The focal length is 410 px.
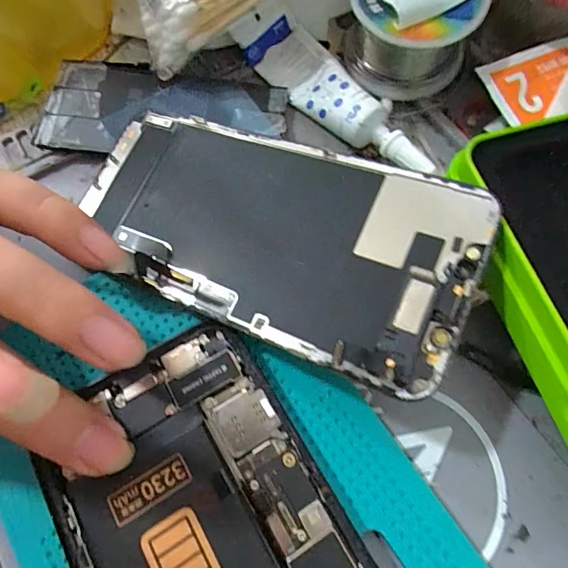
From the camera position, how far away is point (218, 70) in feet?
0.61

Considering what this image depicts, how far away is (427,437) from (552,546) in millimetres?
47

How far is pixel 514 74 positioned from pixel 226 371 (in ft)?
0.55

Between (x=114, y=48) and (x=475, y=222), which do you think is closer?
(x=475, y=222)

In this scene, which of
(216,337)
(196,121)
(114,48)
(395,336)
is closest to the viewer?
(395,336)

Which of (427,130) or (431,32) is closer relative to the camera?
(431,32)

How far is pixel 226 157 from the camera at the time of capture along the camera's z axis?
0.508 ft

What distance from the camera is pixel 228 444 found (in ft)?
0.41

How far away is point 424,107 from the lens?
185 mm

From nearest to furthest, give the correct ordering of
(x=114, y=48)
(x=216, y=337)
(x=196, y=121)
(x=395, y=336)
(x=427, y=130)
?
(x=395, y=336)
(x=216, y=337)
(x=196, y=121)
(x=427, y=130)
(x=114, y=48)

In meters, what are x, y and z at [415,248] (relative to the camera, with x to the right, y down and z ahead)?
(0.040, -0.011, 0.125)

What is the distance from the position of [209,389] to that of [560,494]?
119mm

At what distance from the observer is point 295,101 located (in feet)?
0.61

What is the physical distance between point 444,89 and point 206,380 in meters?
0.16

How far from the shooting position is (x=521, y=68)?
17.4cm

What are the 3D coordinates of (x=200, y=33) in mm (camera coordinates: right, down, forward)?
(-35, -105, 172)

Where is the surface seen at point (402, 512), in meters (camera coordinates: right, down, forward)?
(0.036, 0.070, 0.126)

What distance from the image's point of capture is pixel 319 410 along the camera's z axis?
13.6 centimetres

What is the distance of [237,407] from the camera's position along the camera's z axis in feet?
0.43

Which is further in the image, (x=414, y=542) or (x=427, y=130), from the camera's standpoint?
(x=427, y=130)

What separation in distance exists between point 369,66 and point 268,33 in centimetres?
4.9

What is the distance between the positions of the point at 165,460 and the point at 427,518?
0.08 m

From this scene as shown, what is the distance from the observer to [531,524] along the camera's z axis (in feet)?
0.42
